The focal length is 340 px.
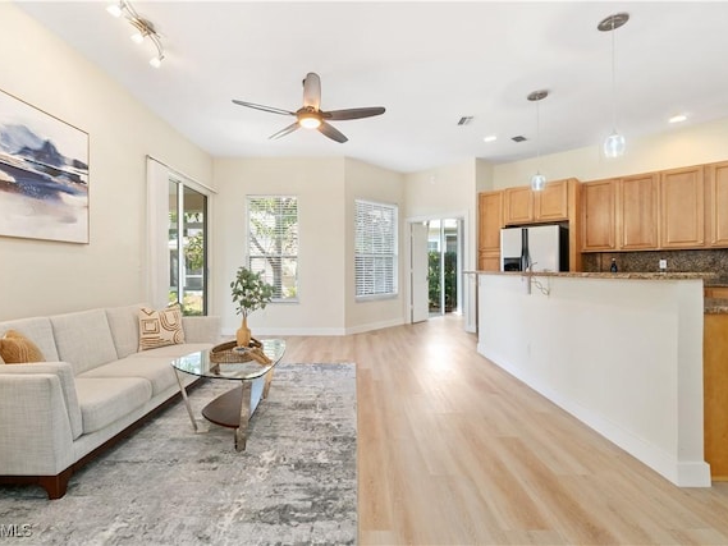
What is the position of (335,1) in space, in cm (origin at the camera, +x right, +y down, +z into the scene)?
(-20, -189, 235)

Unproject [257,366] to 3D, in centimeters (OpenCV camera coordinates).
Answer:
(-77, 67, 241)

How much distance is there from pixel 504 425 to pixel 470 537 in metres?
1.24

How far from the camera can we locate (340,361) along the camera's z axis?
4.27 meters

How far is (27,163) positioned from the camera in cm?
236

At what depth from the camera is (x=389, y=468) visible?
6.65ft

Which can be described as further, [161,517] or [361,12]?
[361,12]

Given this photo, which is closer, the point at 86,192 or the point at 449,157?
the point at 86,192

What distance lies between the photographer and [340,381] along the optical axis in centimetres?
348

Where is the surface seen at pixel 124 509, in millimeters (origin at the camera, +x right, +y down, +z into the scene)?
(-1168, 1153, 1608)

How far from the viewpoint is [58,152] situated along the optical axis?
2613 millimetres

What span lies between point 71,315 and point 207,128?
301 cm

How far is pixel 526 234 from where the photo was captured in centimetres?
546

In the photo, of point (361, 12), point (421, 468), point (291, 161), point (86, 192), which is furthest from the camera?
point (291, 161)

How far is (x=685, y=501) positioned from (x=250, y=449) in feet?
7.92

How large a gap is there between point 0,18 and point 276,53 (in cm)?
186

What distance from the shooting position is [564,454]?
2.21 metres

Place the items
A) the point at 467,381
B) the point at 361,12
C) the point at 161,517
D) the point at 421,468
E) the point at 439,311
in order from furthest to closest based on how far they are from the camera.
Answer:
the point at 439,311 → the point at 467,381 → the point at 361,12 → the point at 421,468 → the point at 161,517

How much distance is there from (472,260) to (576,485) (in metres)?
4.61

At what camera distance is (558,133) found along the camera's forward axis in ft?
16.5

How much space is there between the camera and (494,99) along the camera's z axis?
153 inches

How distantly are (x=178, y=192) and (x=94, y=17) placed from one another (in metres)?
2.50

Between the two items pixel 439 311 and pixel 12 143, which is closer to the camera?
pixel 12 143
